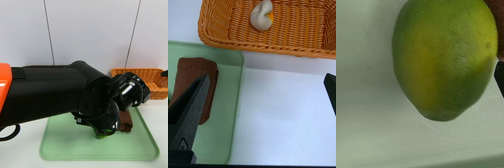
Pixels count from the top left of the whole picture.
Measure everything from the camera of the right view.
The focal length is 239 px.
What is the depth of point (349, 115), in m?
0.197
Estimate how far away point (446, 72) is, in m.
0.127
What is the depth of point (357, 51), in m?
0.190
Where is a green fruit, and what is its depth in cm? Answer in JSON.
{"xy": [445, 51], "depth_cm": 12.5}
